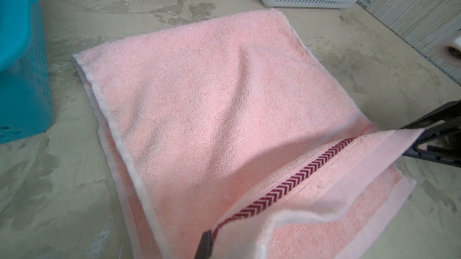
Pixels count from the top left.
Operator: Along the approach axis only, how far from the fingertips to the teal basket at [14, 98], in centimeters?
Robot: 5.8 centimeters
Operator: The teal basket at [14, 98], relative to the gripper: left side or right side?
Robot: Left
